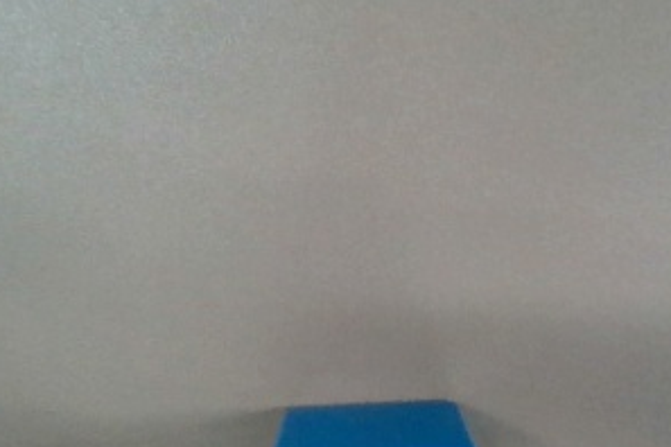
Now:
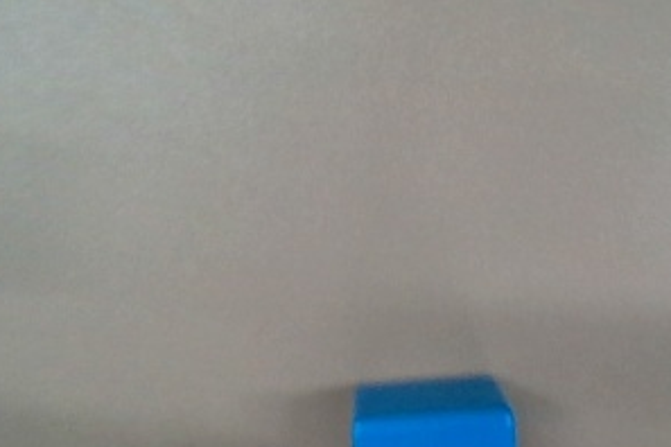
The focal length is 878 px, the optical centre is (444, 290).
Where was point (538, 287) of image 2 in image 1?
[515, 294]
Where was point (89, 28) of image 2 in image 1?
out of view
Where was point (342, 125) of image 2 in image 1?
[276, 83]
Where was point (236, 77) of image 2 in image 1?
[143, 17]
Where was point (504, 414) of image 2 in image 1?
out of view
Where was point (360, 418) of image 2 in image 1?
out of view
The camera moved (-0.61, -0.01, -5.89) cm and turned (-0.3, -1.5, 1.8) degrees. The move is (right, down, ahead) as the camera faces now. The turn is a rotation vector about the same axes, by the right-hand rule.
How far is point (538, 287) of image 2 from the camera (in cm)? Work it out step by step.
In image 1: (515, 294)
Lens distortion: small
Without the rotation = (515, 294) rotated by (0.3, 1.5, -1.8) degrees = (538, 287)
Shift in x = 538 - 538 = 0 px, too small to triangulate
Depth by eye ≈ 30.8 cm
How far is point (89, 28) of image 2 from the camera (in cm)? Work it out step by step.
In image 1: out of view, so can't triangulate
Depth by eye ≈ 28.5 cm
